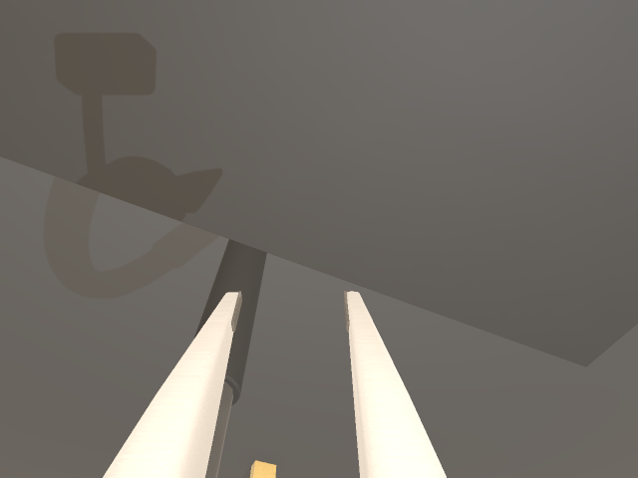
> Could you check which is nearer to the camera, pixel 383,93 or pixel 499,390?
pixel 383,93
> Could you check which is nearer to the camera, pixel 633,352 or pixel 227,161?
pixel 227,161
> Could you check which is nearer to the camera, pixel 121,91 or pixel 629,424?
pixel 121,91
